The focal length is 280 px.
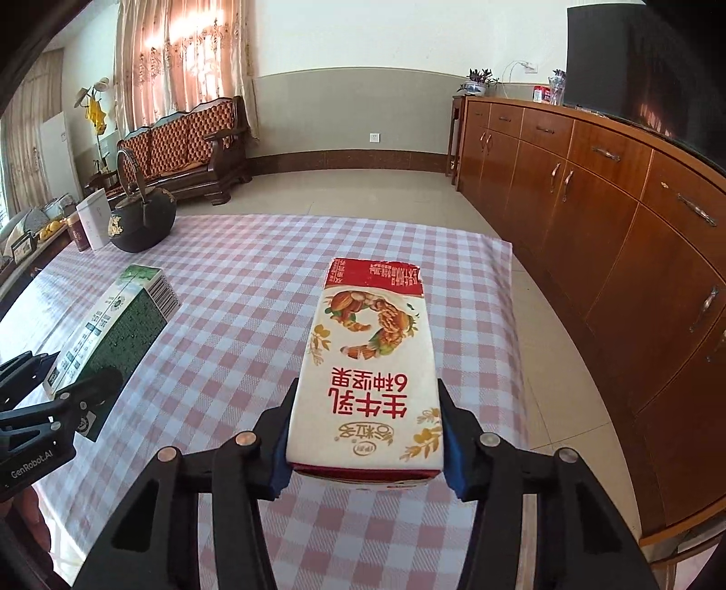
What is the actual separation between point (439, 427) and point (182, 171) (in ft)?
7.562

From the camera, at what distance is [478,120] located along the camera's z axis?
1354mm

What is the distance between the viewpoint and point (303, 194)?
1.834 metres

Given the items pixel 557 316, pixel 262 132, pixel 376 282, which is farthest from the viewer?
pixel 262 132

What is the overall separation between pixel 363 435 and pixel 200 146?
8.908 ft

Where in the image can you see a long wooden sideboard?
(612, 227)

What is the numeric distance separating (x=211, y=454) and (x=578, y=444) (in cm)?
85.2

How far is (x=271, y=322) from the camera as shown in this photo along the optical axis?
0.242m

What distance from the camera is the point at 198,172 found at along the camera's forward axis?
5.096 feet

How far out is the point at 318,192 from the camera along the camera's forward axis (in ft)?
6.019

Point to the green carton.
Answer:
[113,327]

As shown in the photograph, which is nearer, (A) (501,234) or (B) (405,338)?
(B) (405,338)

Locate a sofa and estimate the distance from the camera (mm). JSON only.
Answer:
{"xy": [190, 145], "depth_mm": 1792}

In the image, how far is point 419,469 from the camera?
0.245ft

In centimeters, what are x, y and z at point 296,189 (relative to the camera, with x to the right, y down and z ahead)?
(-52.2, -92.8, 191.0)

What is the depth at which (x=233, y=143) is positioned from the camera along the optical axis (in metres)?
1.812

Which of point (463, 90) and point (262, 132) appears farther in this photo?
point (262, 132)

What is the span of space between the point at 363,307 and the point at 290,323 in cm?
13.5

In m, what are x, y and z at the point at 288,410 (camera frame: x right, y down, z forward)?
(-0.027, 0.034, 0.091)

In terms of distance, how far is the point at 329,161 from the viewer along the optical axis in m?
2.239

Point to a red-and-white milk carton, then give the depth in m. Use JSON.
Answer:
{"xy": [367, 377], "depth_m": 0.100}
